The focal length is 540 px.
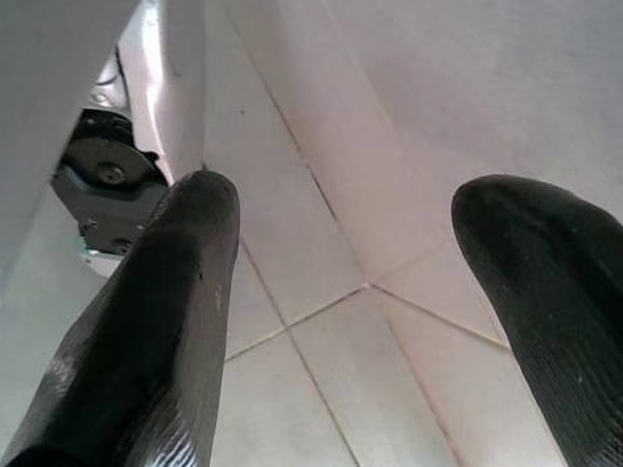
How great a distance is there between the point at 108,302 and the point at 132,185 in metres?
0.22

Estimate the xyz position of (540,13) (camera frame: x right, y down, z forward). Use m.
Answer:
(0.052, -0.050, 0.118)

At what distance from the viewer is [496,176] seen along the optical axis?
0.314ft

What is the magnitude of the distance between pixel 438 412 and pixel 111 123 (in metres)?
0.45

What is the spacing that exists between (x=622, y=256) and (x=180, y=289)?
0.06 m

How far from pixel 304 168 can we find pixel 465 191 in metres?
0.44

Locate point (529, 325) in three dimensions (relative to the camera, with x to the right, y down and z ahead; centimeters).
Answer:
(3.2, 1.3, 7.9)

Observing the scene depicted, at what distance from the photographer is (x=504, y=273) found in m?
0.09

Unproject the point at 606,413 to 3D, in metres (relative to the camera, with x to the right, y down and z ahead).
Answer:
(0.035, 0.021, 0.064)

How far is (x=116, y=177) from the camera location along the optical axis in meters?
0.26

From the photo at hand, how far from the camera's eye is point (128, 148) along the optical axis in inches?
9.77

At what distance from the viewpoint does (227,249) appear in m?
0.09

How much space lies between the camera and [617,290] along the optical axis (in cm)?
6.4

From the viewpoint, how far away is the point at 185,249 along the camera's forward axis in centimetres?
7.0

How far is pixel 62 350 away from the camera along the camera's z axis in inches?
2.42

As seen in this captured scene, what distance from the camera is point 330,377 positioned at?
21.72 inches

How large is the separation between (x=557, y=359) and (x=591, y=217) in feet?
0.07

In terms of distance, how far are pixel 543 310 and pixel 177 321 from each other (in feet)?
0.16
